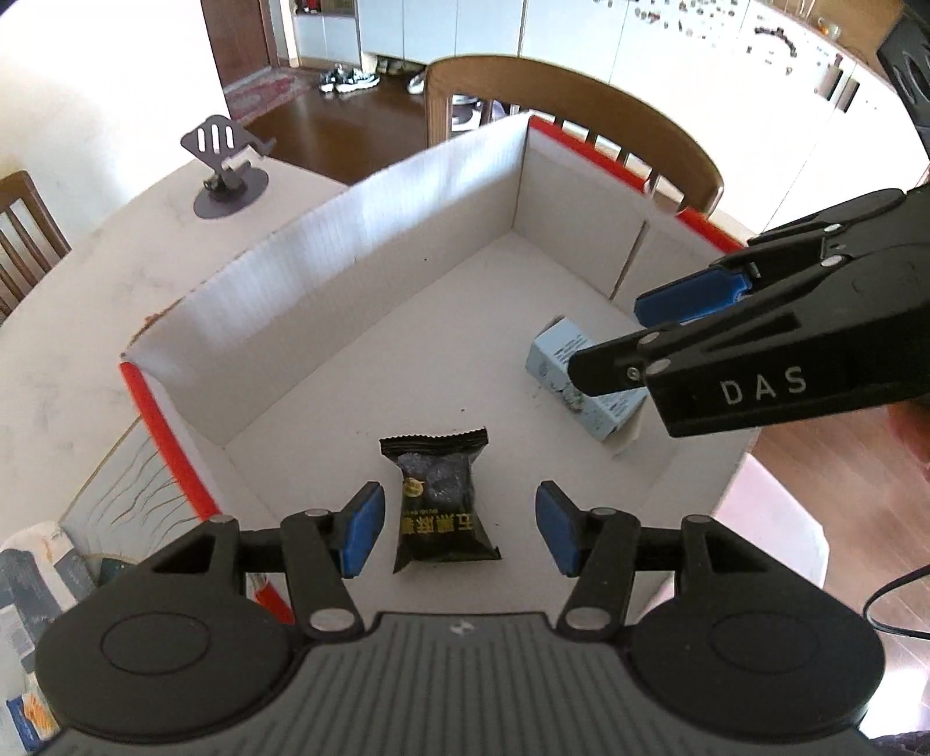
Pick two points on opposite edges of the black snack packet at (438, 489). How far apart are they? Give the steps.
True size ≈ 6.4 cm
Edge pixels: (433, 437), (446, 561)
Size in the image = √((446 - 433)² + (561 - 437)²) = 125 px
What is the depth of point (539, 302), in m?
0.306
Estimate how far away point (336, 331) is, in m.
0.263
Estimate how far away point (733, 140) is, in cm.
119.0
